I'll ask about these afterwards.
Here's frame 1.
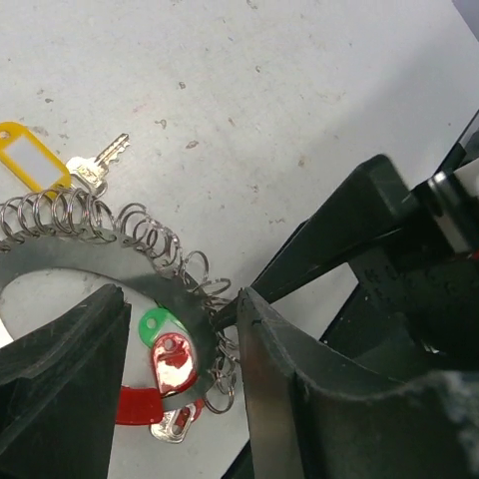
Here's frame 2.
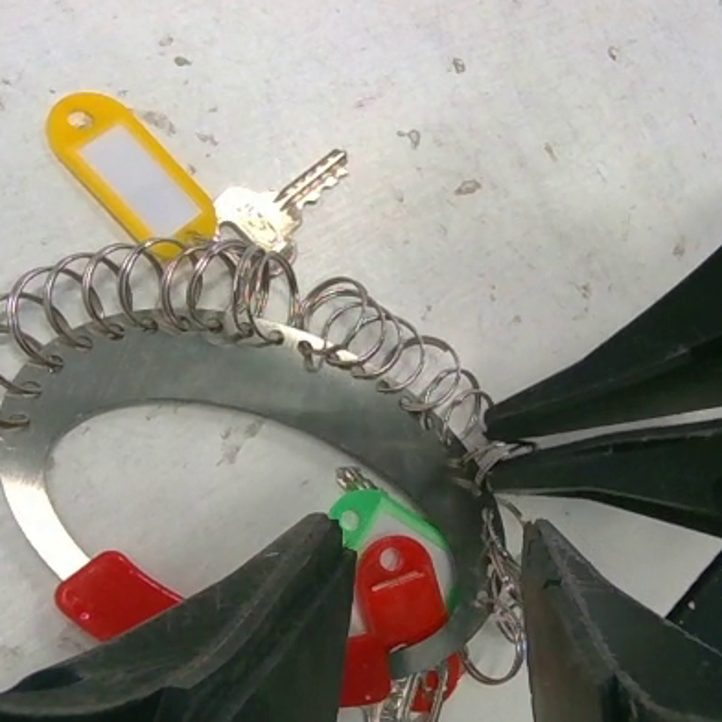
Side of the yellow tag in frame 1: left.
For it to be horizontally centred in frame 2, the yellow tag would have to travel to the right.
